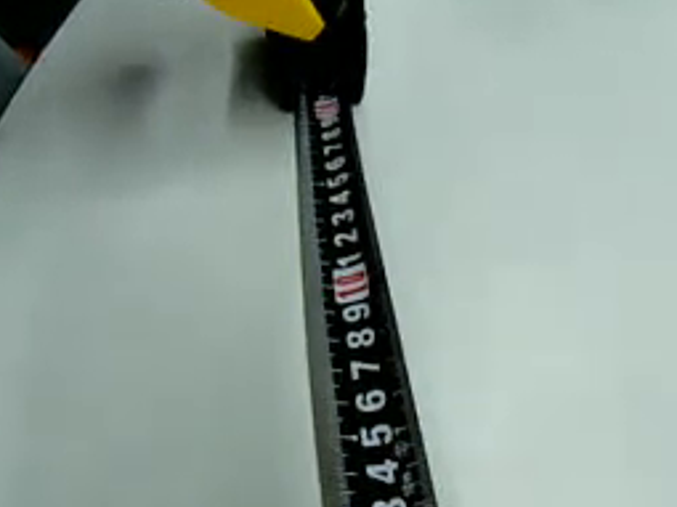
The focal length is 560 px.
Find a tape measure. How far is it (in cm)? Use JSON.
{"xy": [380, 497], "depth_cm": 13.0}
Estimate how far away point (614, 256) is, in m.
0.18
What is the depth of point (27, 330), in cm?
16.7
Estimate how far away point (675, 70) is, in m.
0.26
